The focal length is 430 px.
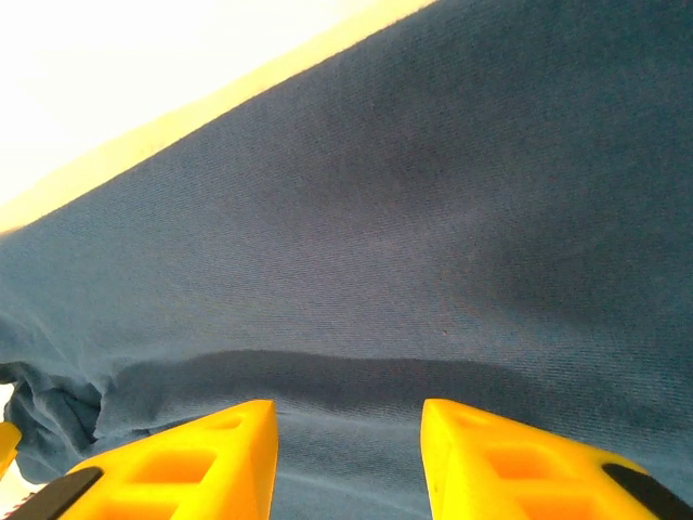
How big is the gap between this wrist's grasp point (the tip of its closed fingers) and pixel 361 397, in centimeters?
5.5

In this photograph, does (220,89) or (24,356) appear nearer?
(220,89)

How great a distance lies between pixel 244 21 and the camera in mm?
106

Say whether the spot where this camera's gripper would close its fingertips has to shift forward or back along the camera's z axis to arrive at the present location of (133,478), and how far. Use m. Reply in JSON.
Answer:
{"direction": "back", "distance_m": 0.031}

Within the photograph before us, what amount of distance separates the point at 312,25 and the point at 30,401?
0.299 meters

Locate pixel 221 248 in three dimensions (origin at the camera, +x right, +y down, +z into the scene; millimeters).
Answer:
(-41, -4, 145)

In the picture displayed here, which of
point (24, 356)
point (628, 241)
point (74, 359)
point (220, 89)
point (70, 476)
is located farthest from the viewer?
point (24, 356)

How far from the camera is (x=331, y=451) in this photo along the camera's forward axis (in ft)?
0.572

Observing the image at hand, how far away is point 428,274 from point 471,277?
0.038 ft

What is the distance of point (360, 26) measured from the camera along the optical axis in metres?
0.093

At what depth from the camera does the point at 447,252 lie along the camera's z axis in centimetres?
10.9

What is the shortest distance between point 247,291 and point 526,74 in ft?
0.359

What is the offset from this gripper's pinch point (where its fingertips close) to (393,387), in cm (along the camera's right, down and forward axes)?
(1.5, 0.6, 4.6)

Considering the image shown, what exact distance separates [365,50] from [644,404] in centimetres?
10.5

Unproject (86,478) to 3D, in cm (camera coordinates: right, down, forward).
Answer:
(-3.7, 3.1, 6.1)

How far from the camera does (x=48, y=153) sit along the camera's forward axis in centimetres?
17.7

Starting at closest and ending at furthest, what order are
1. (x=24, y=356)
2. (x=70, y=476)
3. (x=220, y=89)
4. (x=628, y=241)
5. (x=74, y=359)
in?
(x=70, y=476), (x=628, y=241), (x=220, y=89), (x=74, y=359), (x=24, y=356)

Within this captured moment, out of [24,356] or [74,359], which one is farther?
[24,356]

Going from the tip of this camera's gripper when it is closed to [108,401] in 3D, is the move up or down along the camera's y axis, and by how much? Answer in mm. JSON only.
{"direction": "down", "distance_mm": 34}

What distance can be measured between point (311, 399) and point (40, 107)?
0.505 ft

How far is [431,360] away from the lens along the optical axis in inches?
5.01

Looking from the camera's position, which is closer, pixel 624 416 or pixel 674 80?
pixel 674 80

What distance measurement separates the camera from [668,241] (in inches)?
3.29

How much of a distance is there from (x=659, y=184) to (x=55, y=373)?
30.3 cm

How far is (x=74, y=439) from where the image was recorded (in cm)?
24.8

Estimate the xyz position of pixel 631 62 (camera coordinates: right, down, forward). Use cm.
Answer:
(5.1, -3.5, 7.4)

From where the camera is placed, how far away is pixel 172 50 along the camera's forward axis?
0.397 feet
